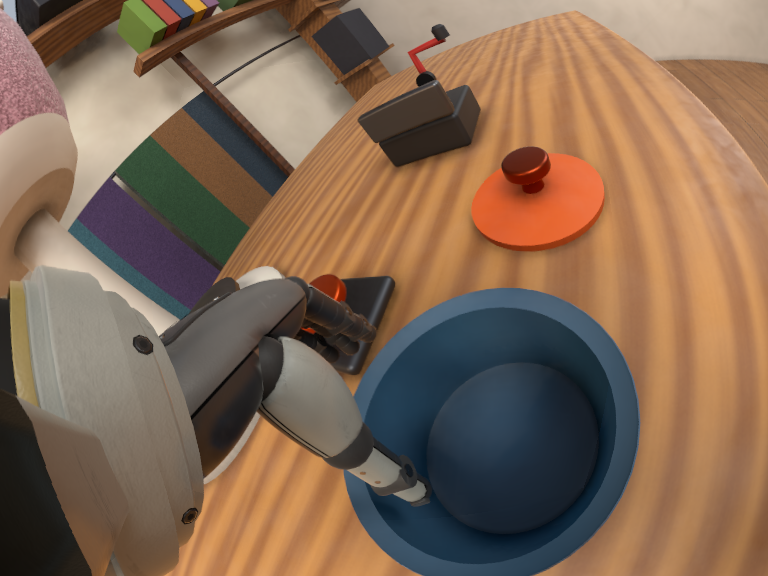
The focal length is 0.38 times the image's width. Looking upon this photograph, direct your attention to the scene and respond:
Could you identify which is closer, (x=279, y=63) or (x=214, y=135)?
(x=214, y=135)

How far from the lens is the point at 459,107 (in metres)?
0.37

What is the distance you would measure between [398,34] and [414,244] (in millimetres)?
3104

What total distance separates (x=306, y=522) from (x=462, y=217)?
1.135 feet

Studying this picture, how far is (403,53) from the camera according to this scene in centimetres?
237.3

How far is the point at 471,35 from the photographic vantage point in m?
1.97

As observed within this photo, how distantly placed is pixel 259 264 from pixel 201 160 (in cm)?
111.9

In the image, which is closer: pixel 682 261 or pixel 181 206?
pixel 682 261

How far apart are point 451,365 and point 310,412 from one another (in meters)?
0.13

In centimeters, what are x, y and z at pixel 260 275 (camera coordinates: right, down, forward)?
(-22.1, -2.2, 49.8)

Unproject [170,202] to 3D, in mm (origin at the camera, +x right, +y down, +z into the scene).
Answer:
(-1045, -419, 1142)

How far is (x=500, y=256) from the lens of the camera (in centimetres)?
25.3

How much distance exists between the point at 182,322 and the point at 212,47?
2326 mm

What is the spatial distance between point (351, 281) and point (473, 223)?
0.489ft

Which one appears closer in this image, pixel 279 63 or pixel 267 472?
pixel 267 472

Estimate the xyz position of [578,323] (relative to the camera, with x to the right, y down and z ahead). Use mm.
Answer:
(82, 15, 106)

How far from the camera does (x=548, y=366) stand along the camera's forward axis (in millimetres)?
169

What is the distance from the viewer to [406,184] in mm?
434

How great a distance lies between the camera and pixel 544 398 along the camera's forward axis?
0.16 meters

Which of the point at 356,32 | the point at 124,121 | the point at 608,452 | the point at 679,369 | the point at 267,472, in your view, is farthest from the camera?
the point at 356,32

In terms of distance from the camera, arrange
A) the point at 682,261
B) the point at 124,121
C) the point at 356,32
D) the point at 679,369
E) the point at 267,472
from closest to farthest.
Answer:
the point at 679,369, the point at 682,261, the point at 267,472, the point at 124,121, the point at 356,32

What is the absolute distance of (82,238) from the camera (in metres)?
0.80

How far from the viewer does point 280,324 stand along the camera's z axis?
8.4 cm
